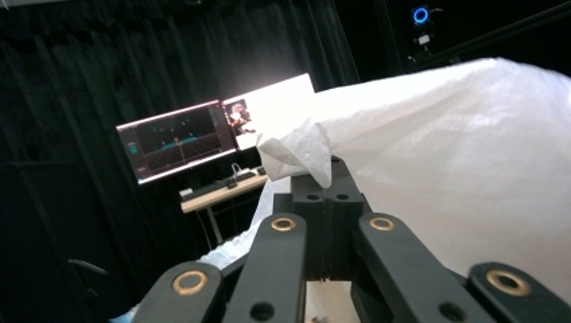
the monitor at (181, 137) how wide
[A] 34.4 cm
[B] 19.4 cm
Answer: [A] 34.4 cm
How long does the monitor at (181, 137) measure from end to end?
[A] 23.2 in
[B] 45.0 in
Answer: [A] 23.2 in
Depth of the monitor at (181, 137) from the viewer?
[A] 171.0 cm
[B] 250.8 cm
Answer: [A] 171.0 cm
